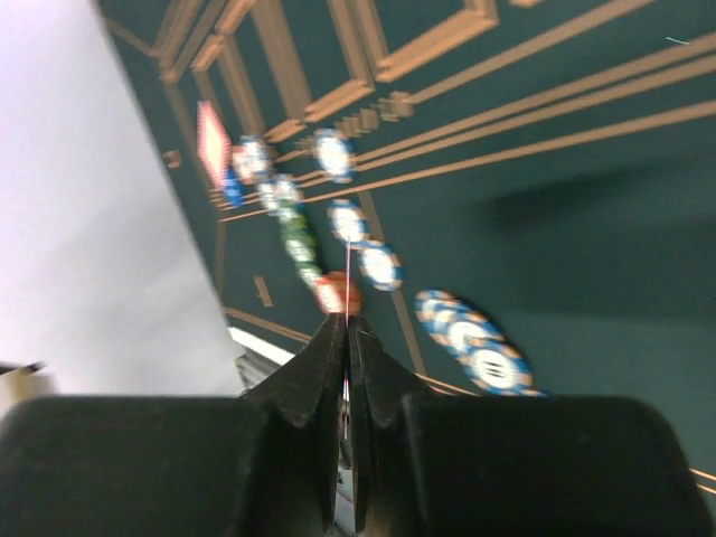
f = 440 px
the point at (361, 393) camera range: 8.6cm
the point at (458, 177) vs the point at (44, 110) nearer camera: the point at (458, 177)
depth reading for the point at (141, 33): 56.0cm
